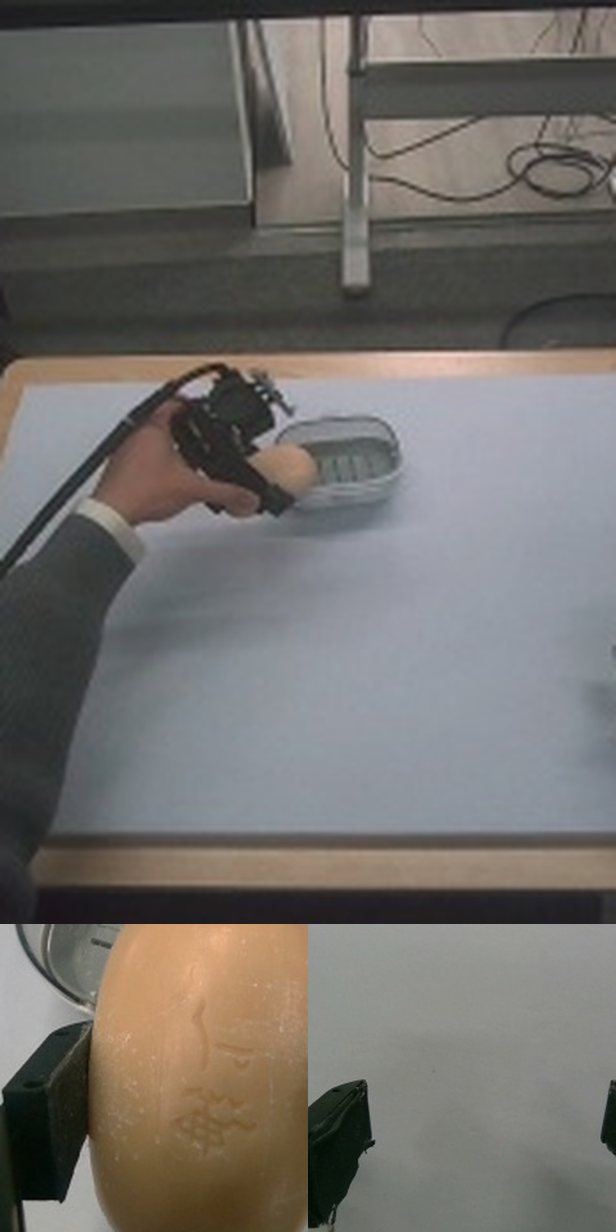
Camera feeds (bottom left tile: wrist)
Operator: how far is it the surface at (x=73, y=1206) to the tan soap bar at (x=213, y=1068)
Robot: About 133mm.
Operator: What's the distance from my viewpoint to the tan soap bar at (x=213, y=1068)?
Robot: About 78mm.
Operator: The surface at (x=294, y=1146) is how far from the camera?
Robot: About 81mm.
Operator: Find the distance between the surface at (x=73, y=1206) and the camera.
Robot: About 185mm.
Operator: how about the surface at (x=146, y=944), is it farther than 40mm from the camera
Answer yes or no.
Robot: Yes.
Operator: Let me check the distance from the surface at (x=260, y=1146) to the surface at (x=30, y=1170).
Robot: About 47mm.
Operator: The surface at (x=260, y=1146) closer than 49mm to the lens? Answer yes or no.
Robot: No.
